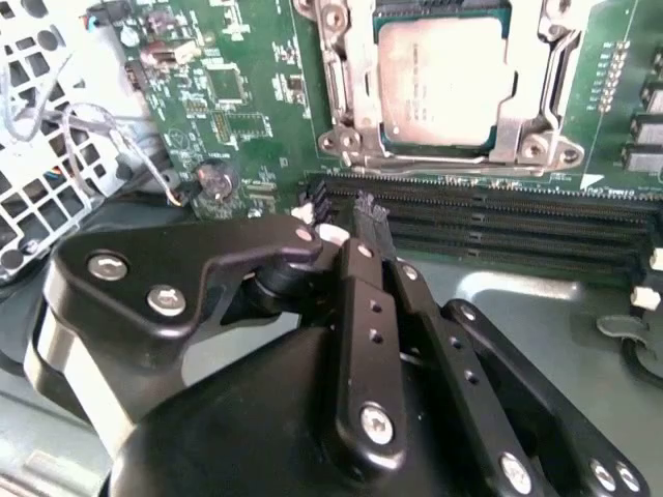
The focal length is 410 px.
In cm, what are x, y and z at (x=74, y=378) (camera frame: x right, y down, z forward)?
(-4.6, 2.4, 7.2)

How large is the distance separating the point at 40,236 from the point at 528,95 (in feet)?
0.81

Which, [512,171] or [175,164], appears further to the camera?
[175,164]

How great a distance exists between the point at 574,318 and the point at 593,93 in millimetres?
95

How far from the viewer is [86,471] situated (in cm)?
15.0

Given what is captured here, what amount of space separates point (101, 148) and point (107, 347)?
226 mm

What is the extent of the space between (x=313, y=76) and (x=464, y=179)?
0.243 ft

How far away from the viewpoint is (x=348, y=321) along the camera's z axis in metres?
0.08

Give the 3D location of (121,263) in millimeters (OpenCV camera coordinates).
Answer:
(-38, 3, 74)

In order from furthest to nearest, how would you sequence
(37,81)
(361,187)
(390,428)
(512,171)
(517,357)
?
(37,81) > (361,187) > (512,171) > (517,357) > (390,428)

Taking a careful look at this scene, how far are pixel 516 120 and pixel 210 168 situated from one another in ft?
0.47

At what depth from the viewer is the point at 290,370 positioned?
0.07m

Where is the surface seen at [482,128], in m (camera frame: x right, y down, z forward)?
(0.054, -0.042, 0.145)

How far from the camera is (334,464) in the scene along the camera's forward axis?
0.06m

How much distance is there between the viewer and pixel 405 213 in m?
0.19

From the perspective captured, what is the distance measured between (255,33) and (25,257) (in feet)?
0.56

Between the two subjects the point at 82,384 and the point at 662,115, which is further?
the point at 662,115

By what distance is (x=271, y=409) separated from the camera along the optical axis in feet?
0.21

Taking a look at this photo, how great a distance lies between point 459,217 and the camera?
18.0 centimetres

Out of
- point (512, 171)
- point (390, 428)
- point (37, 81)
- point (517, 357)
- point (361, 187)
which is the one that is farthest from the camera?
point (37, 81)

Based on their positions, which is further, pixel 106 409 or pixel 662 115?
pixel 662 115

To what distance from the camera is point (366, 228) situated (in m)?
0.14

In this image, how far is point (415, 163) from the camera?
6.62 inches
